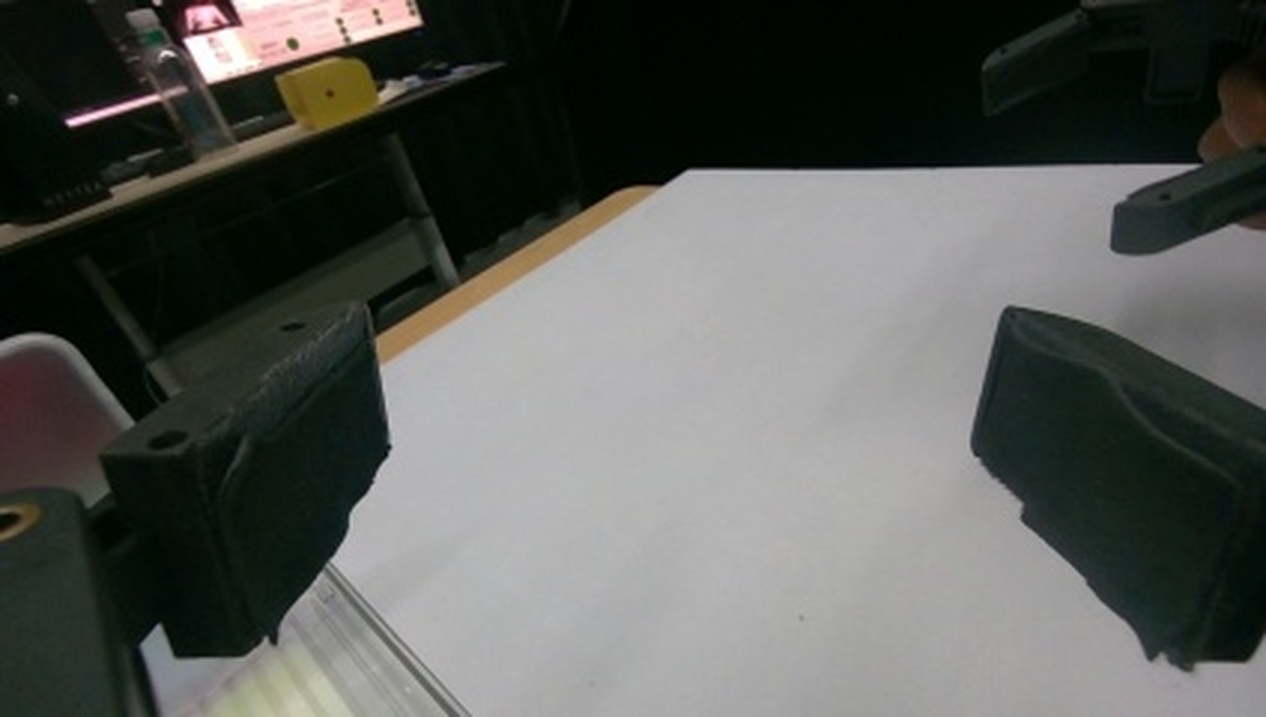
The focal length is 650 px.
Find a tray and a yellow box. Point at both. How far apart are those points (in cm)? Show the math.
Tray: at (350, 661), depth ≈ 25.3 cm
Yellow box: at (329, 91), depth ≈ 120.6 cm
Offset in the image plane ≈ 76.8 cm
Depth offset = 120.6 - 25.3 = 95.3 cm
Distance = √(offset in the image plane² + depth offset²) = √(76.8² + 95.3²) = 122.4 cm
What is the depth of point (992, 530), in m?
0.237
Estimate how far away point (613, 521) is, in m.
0.287
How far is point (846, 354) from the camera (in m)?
0.353
